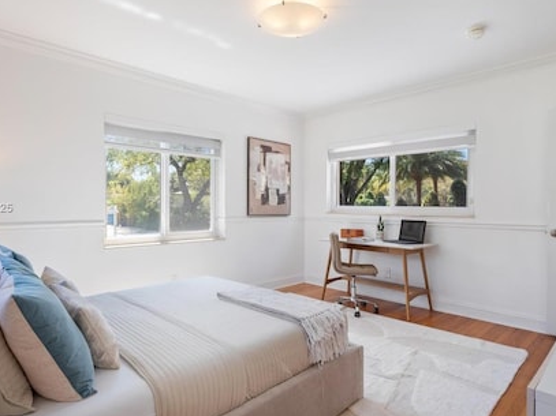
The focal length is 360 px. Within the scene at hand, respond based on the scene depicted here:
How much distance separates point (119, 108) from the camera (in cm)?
349

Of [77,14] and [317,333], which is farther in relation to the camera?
[77,14]

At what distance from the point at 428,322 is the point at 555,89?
2.41 meters

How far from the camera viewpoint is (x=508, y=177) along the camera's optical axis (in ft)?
11.5

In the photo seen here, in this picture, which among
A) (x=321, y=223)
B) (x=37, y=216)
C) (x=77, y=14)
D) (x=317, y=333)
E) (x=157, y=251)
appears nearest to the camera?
(x=317, y=333)

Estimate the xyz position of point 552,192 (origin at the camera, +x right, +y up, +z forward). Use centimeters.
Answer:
(238, 13, 317)

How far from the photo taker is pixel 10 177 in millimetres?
2894

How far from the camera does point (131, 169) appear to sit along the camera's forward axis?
373cm

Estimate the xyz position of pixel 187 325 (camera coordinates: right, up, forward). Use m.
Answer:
(-0.46, -0.59, 1.83)

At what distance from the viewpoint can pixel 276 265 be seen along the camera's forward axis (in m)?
4.98

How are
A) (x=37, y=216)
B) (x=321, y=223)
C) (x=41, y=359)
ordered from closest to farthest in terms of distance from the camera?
(x=41, y=359) → (x=37, y=216) → (x=321, y=223)

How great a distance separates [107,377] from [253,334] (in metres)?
0.65

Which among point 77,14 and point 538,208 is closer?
point 77,14

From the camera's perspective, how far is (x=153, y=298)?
2.33m

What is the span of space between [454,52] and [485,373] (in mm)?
2544

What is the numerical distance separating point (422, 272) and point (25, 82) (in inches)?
166

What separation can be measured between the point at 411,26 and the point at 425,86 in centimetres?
143

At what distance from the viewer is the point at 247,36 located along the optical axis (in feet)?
9.26

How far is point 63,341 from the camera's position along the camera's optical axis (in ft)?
3.93

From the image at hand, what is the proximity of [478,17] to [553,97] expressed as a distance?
1.33 metres

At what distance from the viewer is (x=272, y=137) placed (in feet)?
16.2

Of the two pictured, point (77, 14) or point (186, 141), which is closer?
point (77, 14)

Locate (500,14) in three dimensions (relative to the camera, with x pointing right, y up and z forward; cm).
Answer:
(153, 133, 251)
